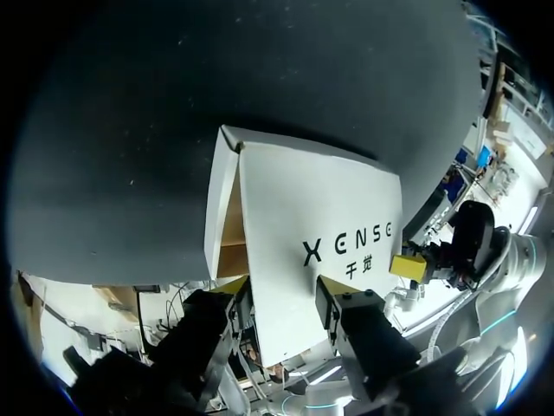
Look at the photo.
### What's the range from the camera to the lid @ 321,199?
about 0.13 metres

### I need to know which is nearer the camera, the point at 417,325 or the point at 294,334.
the point at 294,334

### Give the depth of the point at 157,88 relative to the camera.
about 0.07 metres

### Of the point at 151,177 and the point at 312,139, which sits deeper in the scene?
the point at 312,139

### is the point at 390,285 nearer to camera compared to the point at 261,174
nope

